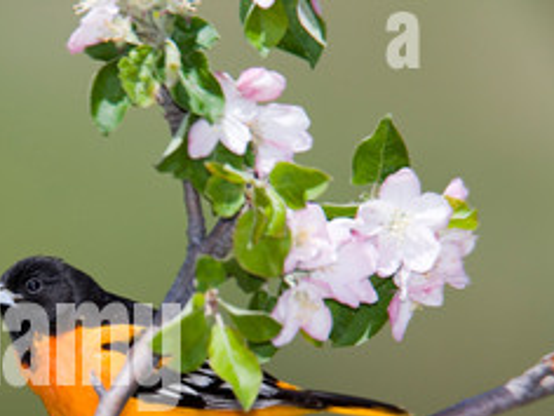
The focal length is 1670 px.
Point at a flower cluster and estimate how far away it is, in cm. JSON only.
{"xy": [369, 255], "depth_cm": 58.8}
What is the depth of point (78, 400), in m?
0.821
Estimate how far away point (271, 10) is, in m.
0.612
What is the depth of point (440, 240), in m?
0.603
